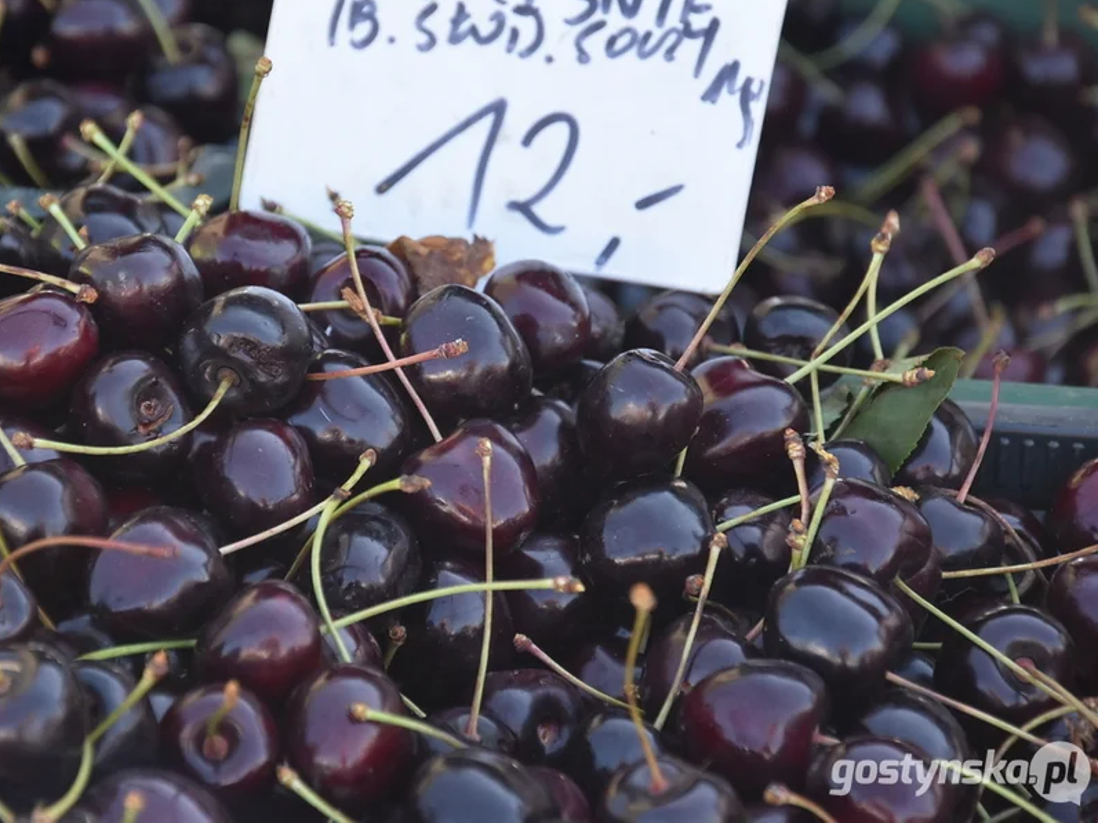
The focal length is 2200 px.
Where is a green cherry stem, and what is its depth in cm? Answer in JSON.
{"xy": [745, 263], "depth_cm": 40.1}
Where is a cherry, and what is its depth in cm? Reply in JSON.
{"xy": [836, 627], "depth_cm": 35.6}
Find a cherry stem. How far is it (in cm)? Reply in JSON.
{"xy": [487, 594], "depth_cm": 36.7}
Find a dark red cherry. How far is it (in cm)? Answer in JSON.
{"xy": [48, 516], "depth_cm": 35.6}
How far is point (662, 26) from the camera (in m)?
0.469
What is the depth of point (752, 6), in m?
0.467
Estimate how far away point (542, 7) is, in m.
0.473
